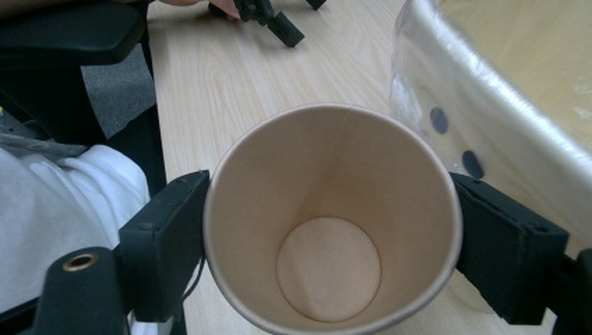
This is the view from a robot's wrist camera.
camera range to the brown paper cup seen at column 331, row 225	0.17 meters
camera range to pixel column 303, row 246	0.16 meters
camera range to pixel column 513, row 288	0.07 meters
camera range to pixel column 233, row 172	0.10 meters
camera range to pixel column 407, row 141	0.09 meters
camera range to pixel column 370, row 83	0.33 meters
